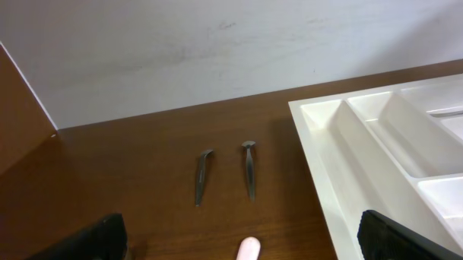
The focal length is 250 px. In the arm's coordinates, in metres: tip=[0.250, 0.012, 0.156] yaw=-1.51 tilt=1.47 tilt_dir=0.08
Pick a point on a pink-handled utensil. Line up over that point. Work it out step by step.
Pink-handled utensil: at (248, 251)
Spot straight below the gripper: below the picture
Gap right in the picture ≈ -0.023 m
Gap up in the picture ≈ 0.092 m
Picture right, in the arm's axes = (cos(yaw), sin(yaw)) = (cos(-1.51), sin(-1.51)) = (0.061, -0.998)
Picture up, in the arm's axes = (-sin(yaw), cos(yaw)) = (0.998, 0.061)
Move = gap right × picture right + gap up × picture up = -0.023 × (0.061, -0.998) + 0.092 × (0.998, 0.061) = (0.090, 0.029) m
Target = tip + move = (0.250, 0.012) + (0.090, 0.029) = (0.340, 0.041) m
Length of the move = √(0.090² + 0.029²) = 0.095 m
Lined up already (within 0.02 m)? 0.095 ≥ 0.02, so no
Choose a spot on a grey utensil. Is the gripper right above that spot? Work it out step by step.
Grey utensil: at (248, 144)
Spot straight below the gripper: below the picture
Gap right in the picture ≈ -0.022 m
Gap up in the picture ≈ 0.297 m
Picture right, in the arm's axes = (cos(yaw), sin(yaw)) = (cos(-1.51), sin(-1.51)) = (0.061, -0.998)
Picture up, in the arm's axes = (-sin(yaw), cos(yaw)) = (0.998, 0.061)
Move = gap right × picture right + gap up × picture up = -0.022 × (0.061, -0.998) + 0.297 × (0.998, 0.061) = (0.295, 0.040) m
Target = tip + move = (0.250, 0.012) + (0.295, 0.040) = (0.545, 0.052) m
Length of the move = √(0.295² + 0.040²) = 0.298 m
Lined up (within 0.02 m)? 0.298 ≥ 0.02, so no
